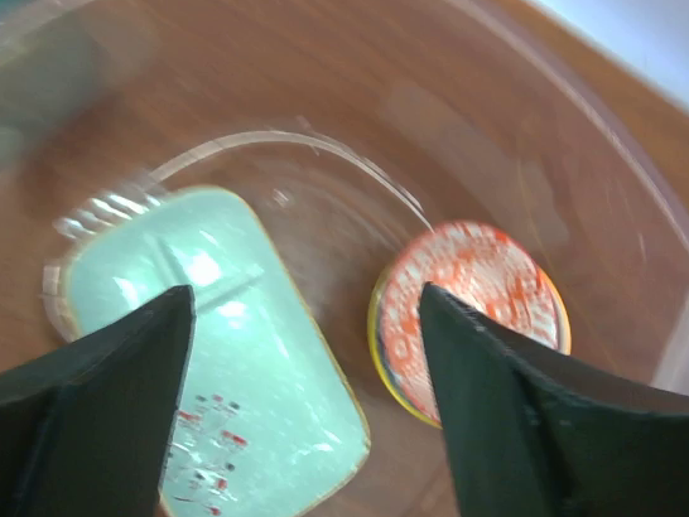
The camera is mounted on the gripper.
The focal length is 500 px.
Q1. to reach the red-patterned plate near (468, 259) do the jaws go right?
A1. yes

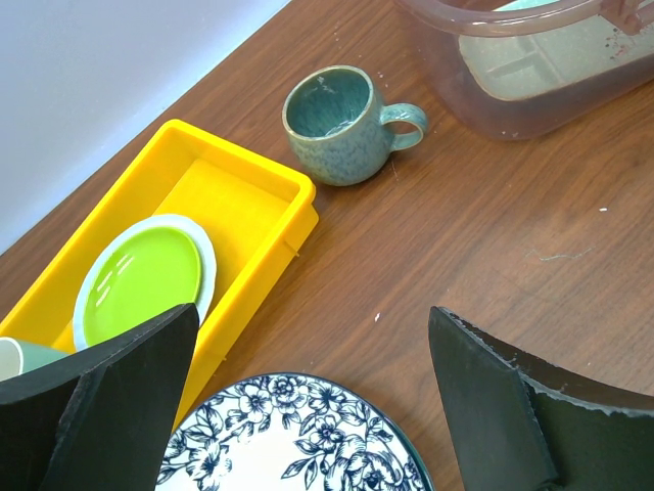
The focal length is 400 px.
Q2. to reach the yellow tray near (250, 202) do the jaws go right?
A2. no

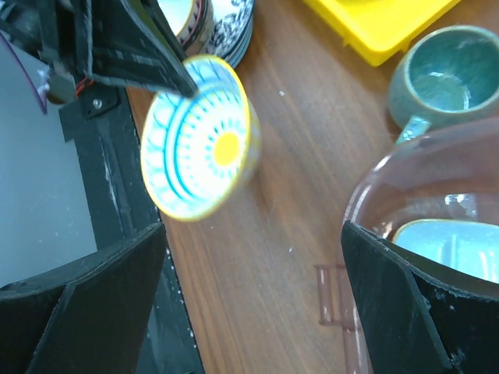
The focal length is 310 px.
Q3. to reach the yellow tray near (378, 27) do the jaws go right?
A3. yes

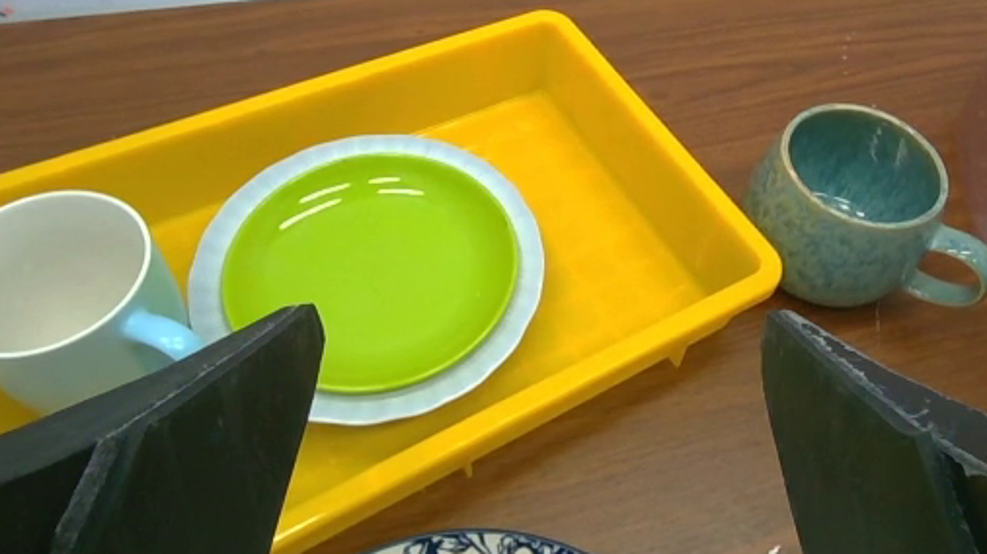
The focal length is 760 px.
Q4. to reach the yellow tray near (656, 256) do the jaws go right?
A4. yes

